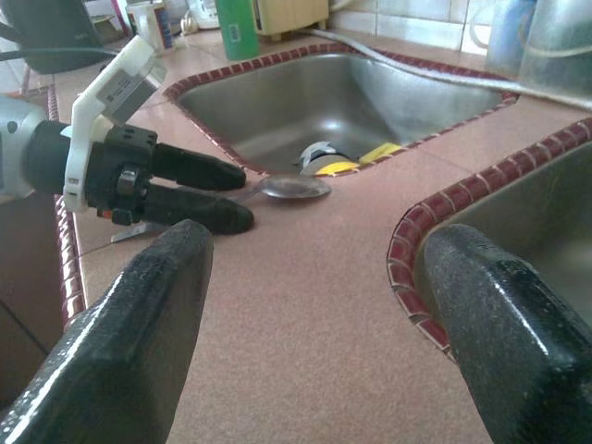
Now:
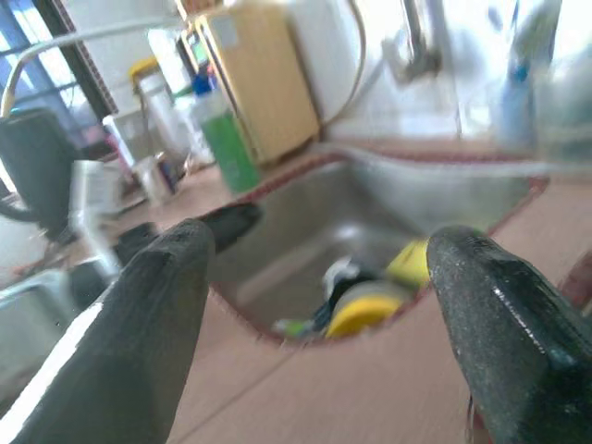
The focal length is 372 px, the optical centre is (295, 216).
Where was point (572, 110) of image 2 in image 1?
[558, 33]
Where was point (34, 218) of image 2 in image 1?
[16, 38]
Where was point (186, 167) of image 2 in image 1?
[182, 26]
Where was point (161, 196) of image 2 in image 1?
[155, 47]
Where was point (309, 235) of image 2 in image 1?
[294, 119]
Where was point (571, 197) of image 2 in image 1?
[529, 113]
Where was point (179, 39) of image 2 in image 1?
out of view
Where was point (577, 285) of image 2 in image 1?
[505, 169]
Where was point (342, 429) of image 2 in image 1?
[302, 226]
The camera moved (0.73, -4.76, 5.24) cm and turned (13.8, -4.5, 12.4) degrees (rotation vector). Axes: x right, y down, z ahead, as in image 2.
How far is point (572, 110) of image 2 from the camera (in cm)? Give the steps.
Match in image 1: (558, 33)
Lens distortion: small
With the camera's turn undone = (558, 33) rotated by (-13.8, 4.5, -12.4) degrees = (539, 76)
Disparity in y = 76 - 110 = -34 px
Pixels from centre = 76 - 216 = -140 px
Depth = (focal length · move down - pixels from centre · move ahead) / disparity = (372 · (-4.76) - (-140) · 5.24) / (-34) = (-1770.72 - (-733.6)) / (-34) = -1037.12 / (-34) = 30.5 cm
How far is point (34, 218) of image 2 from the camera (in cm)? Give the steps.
Match in image 1: (16, 38)
Lens distortion: small
With the camera's turn undone = (16, 38) rotated by (-13.8, 4.5, -12.4) degrees = (55, 196)
Disparity in y = 196 - 218 = -22 px
Pixels from centre = 196 - 216 = -20 px
Depth = (focal length · move down - pixels from centre · move ahead) / disparity = (372 · (-4.76) - (-20) · 5.24) / (-22) = (-1770.72 - (-104.8)) / (-22) = -1665.92 / (-22) = 75.7 cm
